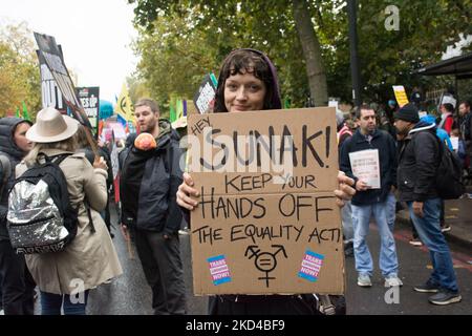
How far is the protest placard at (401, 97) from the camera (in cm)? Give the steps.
Edges: (395, 85), (402, 106)
Real size ≈ 40.8 cm
Size in the image = √((402 - 395)² + (106 - 85)²) = 22 px
Focal length ≈ 500 px
Distance from the camera = focal length × real size / size in the image = 500 × 40.8 / 22 = 927.3 cm
